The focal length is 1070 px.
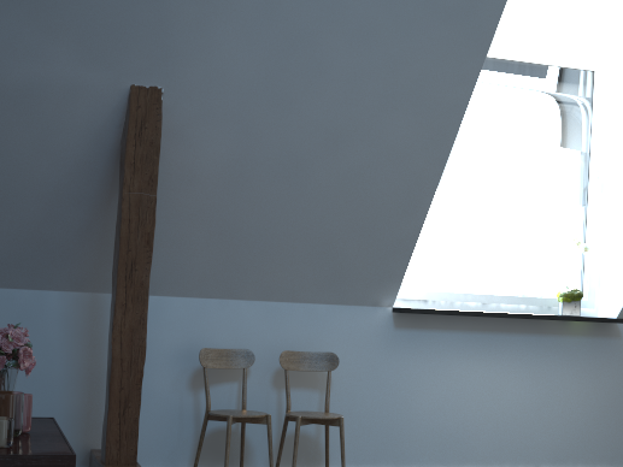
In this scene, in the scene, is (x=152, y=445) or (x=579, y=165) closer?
(x=152, y=445)

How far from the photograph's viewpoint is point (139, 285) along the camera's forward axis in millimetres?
4862

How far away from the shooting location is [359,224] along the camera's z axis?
550 cm

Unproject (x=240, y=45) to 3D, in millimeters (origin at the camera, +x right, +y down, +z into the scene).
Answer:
(-308, -816, 4740)

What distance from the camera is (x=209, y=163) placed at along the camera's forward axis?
5.09m

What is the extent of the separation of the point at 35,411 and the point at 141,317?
0.91 m

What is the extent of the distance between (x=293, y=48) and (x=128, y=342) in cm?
152

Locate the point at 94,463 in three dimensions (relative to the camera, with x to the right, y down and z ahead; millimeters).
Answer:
(-1047, 1113, 5112)

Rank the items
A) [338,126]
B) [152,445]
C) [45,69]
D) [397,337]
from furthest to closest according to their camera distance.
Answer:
[397,337], [152,445], [338,126], [45,69]

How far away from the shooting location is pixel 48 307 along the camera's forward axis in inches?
211

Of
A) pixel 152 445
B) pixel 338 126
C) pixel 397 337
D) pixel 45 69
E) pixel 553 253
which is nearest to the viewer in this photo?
pixel 45 69

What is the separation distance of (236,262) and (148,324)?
56 centimetres

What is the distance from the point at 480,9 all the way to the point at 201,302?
6.71 feet

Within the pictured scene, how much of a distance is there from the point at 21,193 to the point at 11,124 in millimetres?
368

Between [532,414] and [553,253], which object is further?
[553,253]

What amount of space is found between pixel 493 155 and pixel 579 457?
16828mm

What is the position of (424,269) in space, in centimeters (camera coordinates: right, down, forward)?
(236, 75, 2225)

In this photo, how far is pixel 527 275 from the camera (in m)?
22.4

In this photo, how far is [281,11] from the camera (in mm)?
4680

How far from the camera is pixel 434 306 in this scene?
244 inches

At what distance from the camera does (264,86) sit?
4.89 metres

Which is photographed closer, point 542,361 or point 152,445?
point 152,445

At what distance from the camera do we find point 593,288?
652 cm
